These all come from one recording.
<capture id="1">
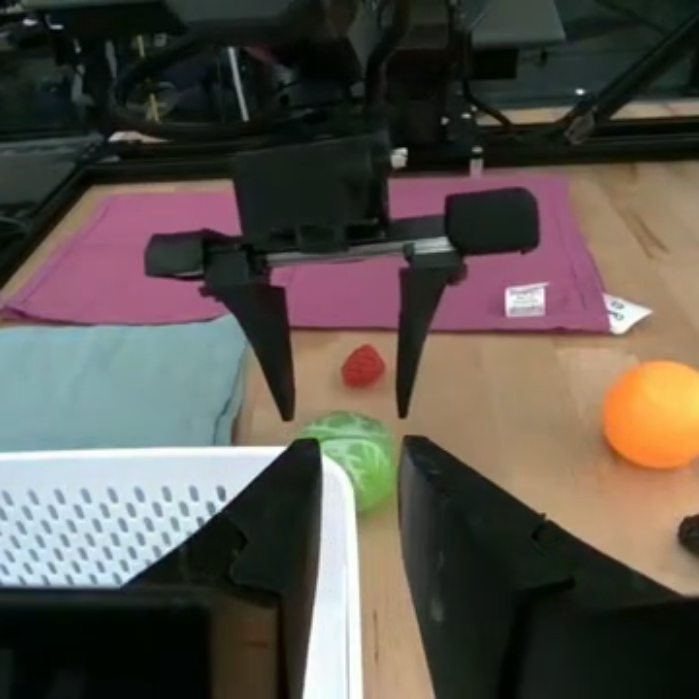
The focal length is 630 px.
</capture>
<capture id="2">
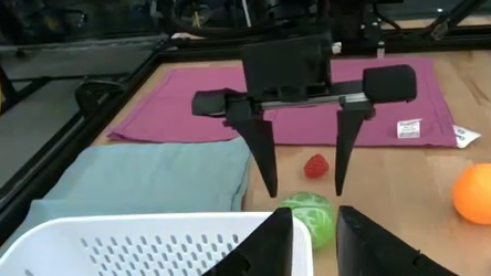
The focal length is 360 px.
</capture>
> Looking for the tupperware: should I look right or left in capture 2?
left
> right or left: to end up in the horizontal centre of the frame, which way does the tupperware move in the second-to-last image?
right
